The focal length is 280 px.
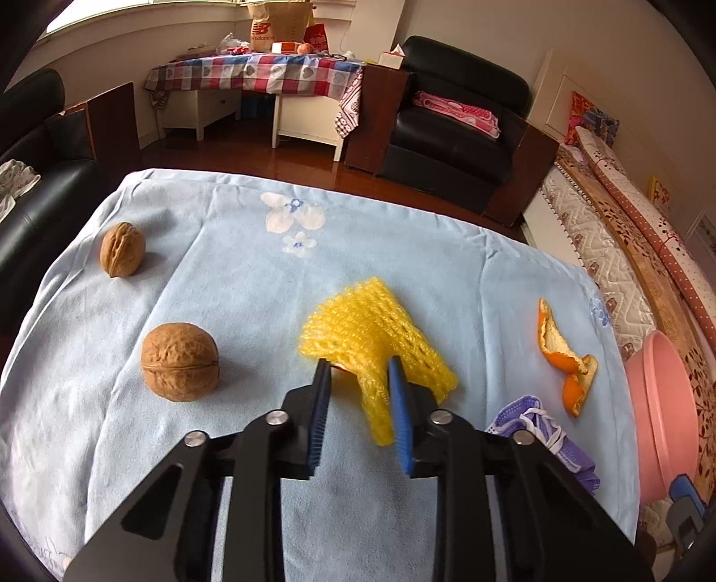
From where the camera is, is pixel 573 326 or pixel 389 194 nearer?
pixel 573 326

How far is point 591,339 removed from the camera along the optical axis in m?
0.177

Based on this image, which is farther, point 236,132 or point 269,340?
point 236,132

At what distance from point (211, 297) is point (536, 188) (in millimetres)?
1398

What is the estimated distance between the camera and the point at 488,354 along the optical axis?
0.161 metres

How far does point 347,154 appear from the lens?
119.1cm

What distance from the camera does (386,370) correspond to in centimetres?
11.7

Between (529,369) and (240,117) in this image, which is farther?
(240,117)

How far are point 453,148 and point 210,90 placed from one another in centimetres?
138.4

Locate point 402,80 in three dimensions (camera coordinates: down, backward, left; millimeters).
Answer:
(-865, -849, -171)

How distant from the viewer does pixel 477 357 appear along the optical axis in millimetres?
158

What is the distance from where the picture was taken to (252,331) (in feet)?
0.449

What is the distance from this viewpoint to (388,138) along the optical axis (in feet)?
3.506

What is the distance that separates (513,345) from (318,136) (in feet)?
4.443

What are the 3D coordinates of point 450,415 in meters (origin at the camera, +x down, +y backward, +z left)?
(0.037, -0.077, -0.028)

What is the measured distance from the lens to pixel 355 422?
0.397 feet

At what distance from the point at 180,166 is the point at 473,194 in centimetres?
146.1
